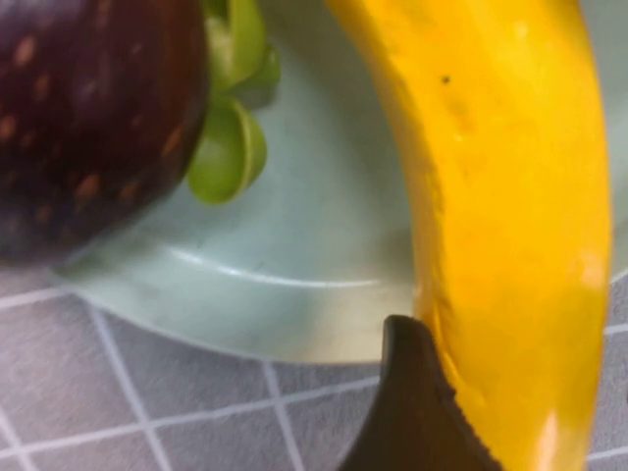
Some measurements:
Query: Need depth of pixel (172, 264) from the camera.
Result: 0.146 m
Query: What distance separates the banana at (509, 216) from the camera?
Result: 0.094 m
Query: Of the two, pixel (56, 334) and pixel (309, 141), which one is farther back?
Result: pixel (56, 334)
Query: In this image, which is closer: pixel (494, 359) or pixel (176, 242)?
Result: pixel (494, 359)
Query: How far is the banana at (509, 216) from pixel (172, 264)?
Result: 0.084 m
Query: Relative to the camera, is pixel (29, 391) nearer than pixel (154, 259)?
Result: nope
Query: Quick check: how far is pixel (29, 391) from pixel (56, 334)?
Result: 0.022 m
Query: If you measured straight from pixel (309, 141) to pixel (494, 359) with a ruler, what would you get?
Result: 0.065 m
